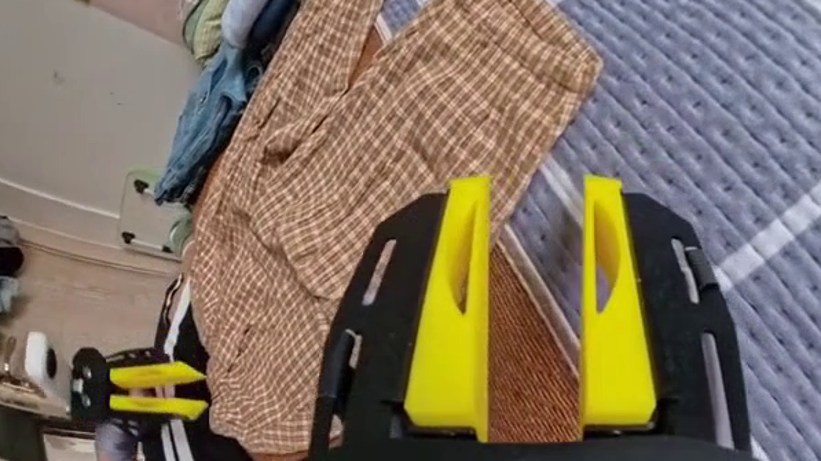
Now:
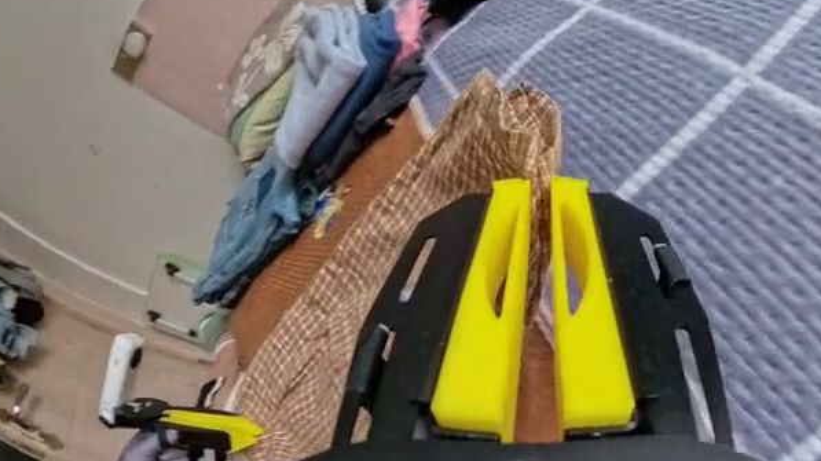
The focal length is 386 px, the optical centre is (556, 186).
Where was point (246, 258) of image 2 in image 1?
[200, 147]
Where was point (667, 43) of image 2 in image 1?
out of view
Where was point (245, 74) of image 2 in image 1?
out of view
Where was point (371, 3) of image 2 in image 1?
out of view
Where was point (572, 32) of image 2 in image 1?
out of view
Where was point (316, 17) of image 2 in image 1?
out of view
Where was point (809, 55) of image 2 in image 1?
out of view
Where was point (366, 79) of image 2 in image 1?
out of view
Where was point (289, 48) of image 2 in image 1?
out of view
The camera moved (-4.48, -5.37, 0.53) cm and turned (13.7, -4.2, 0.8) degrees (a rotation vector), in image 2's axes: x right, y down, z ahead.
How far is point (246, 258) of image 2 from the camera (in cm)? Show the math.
Match in image 1: (200, 147)
Lens distortion: too large to triangulate
Estimated depth ≈ 52.7 cm
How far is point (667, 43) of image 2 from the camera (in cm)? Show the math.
Match in image 1: out of view, so can't triangulate
Estimated depth ≈ 28.6 cm
